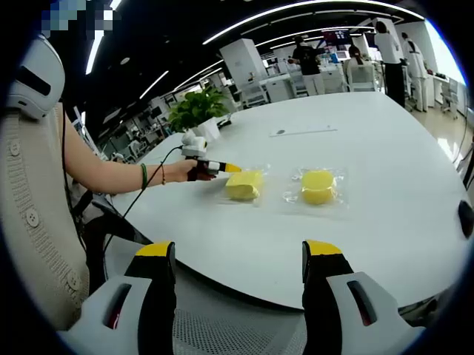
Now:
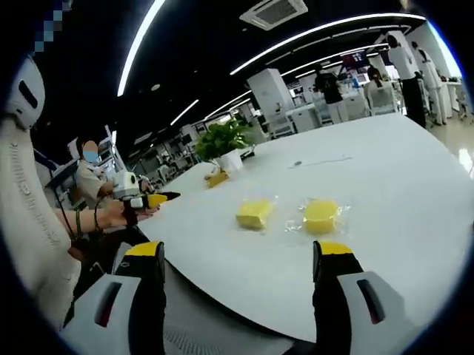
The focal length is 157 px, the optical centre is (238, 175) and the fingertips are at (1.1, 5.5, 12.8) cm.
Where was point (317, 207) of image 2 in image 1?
[314, 177]
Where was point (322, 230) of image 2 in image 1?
[321, 200]
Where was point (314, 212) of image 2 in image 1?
[311, 183]
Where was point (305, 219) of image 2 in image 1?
[303, 189]
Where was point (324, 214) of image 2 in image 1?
[322, 185]
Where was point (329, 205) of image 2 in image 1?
[325, 176]
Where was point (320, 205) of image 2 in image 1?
[316, 176]
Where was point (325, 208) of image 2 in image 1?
[322, 178]
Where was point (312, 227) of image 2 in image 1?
[310, 197]
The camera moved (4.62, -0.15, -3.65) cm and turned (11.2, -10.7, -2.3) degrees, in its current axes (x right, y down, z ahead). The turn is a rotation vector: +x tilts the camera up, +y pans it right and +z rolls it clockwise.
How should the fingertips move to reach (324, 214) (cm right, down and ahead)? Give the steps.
In image 1: (322, 185)
Lens distortion: large, but it has little effect on this depth
With the camera's turn undone = (322, 185) rotated by (-11.2, 10.7, 2.3) degrees = (368, 225)
Disparity in x = 368 − 324 = 44 px
Pixels from centre = 368 − 238 = 130 px
Depth = (focal length × move right − pixels from centre × move ahead) ÷ disparity = (157 × 4.62 − 130 × (-3.65)) ÷ 44 = (725.34 − (-474.5)) ÷ 44 = 1199.84 ÷ 44 = 27.3 cm
Right of the camera ≈ 17.4 cm
Down from the camera ≈ 8.0 cm
From the fingertips = (right, down, depth) − fingertips = (17.4, 8.0, 27.3) − (1.1, 5.5, 12.8) = (16.3, 2.5, 14.5) cm
Would closing now pinch that exact spot? no
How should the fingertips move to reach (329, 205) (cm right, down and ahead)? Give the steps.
In image 1: (325, 176)
Lens distortion: large, but it has little effect on this depth
With the camera's turn undone = (325, 176) rotated by (-11.2, 10.7, 2.3) degrees = (371, 214)
Disparity in x = 371 − 329 = 42 px
Pixels from centre = 371 − 238 = 133 px
Depth = (focal length × move right − pixels from centre × move ahead) ÷ disparity = (157 × 4.62 − 133 × (-3.65)) ÷ 42 = (725.34 − (-485.45)) ÷ 42 = 1210.79 ÷ 42 = 28.8 cm
Right of the camera ≈ 19.4 cm
Down from the camera ≈ 6.6 cm
From the fingertips = (right, down, depth) − fingertips = (19.4, 6.6, 28.8) − (1.1, 5.5, 12.8) = (18.3, 1.1, 16.0) cm
Would closing now pinch that exact spot? no
